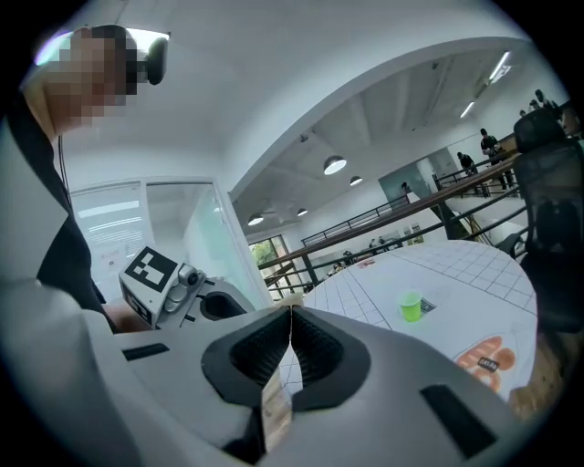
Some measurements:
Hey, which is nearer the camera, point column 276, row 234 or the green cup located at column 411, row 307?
green cup located at column 411, row 307

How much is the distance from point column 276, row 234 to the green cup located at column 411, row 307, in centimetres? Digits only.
646

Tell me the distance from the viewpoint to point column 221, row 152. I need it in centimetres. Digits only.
191

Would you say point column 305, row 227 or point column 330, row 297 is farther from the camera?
point column 305, row 227

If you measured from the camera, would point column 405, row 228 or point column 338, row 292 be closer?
point column 338, row 292

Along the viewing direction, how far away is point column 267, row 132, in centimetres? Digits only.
133

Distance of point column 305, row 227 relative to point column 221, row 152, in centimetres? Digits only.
592

